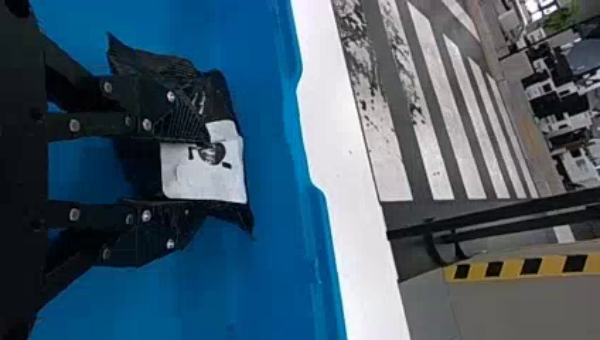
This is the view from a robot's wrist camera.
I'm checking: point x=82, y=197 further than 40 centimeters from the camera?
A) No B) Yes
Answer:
A
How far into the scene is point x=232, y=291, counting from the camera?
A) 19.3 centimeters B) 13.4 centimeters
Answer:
A
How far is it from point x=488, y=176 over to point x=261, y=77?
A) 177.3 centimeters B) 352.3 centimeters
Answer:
B
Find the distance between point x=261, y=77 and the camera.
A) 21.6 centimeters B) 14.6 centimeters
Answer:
A
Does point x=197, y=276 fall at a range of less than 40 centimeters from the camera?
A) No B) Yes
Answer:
B
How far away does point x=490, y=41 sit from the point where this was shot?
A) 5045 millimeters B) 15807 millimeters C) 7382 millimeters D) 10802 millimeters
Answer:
A
